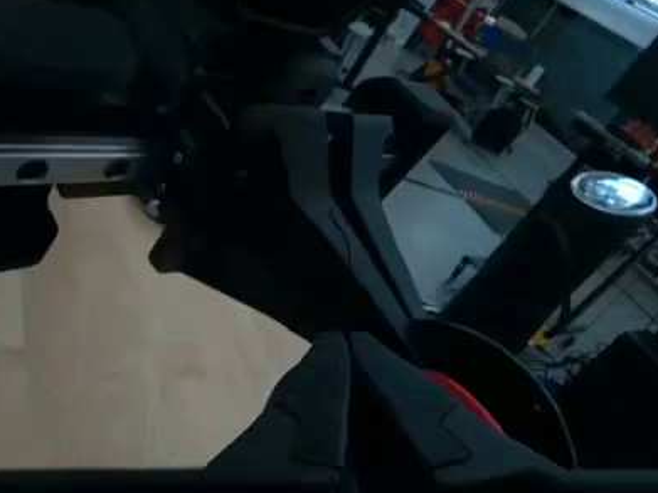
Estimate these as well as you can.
The photo places the surface at <110, 438> at a depth of 32.8 centimeters.
Between the surface at <110, 281> and the surface at <542, 76>, the one closer to the camera is the surface at <110, 281>.
Measured from the camera, the surface at <90, 303> is 40.0 centimeters away.
The 3D distance between the surface at <281, 290> and the surface at <110, 281> comes to 32.6 centimeters.
Measured from the camera, the surface at <626, 14> is 473.5 centimeters away.
The surface at <135, 214> has a depth from the camera of 51.8 centimeters.
The camera is separated from the surface at <281, 290> by 14.8 centimeters.
